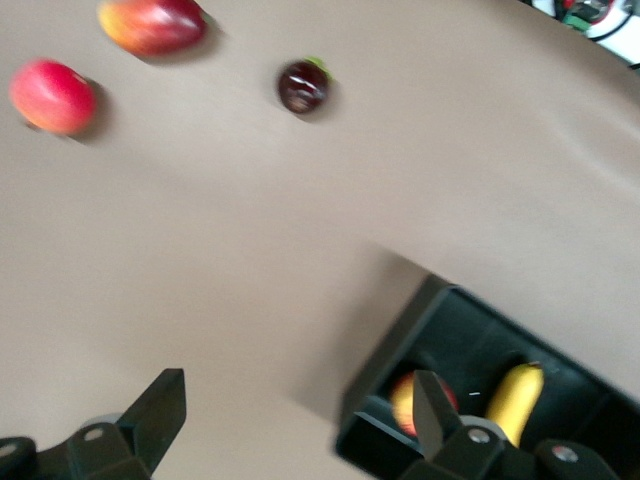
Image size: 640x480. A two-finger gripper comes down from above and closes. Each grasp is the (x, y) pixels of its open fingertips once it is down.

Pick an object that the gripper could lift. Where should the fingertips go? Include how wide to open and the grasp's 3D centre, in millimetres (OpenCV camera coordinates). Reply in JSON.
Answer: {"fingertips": [[272, 104], [336, 75]], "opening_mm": 83, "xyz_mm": [-22, -184, 460]}

